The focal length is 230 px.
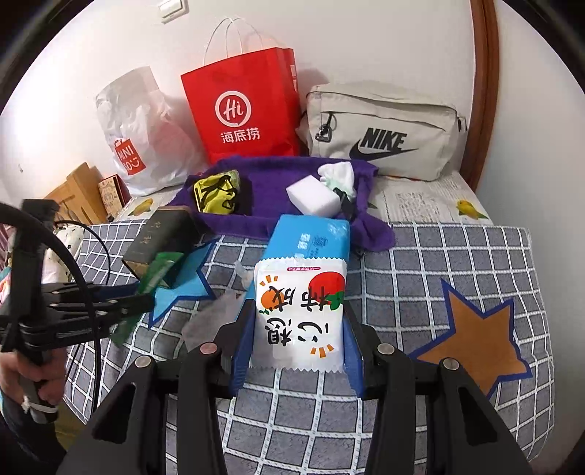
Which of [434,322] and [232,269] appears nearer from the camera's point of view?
[434,322]

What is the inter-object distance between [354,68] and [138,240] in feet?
1.93

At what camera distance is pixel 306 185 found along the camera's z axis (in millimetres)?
350

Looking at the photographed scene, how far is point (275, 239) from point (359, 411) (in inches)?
8.07

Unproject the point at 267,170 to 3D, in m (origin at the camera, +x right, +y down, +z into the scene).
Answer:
(-0.066, -0.173, 0.473)

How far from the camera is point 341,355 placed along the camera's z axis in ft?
0.33

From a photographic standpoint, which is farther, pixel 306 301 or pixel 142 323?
pixel 142 323

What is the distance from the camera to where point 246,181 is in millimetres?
463

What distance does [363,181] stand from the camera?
363mm

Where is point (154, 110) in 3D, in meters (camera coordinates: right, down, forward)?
(-0.322, -0.311, 0.361)

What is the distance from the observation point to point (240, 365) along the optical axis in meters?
0.08

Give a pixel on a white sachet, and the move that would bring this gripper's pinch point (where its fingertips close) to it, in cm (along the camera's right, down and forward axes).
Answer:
(299,310), offset (0.0, -0.5, -2.0)

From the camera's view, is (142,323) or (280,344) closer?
(280,344)

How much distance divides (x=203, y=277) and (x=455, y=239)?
37.8 centimetres

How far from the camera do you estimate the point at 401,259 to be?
0.28 m

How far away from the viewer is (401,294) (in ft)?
0.82

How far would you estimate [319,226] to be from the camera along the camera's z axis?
10.24 inches

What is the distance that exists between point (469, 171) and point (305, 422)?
2.403ft
